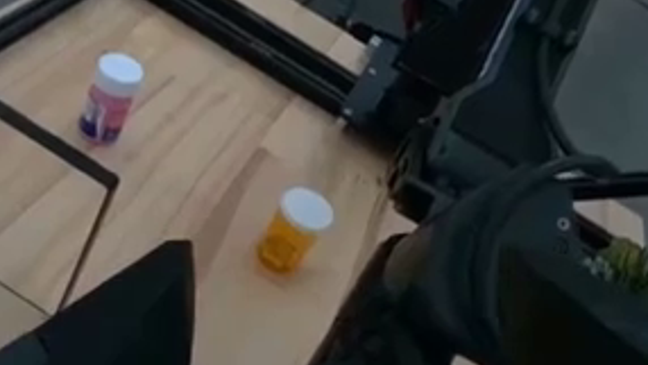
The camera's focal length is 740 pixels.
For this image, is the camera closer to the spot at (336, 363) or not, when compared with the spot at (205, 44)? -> yep
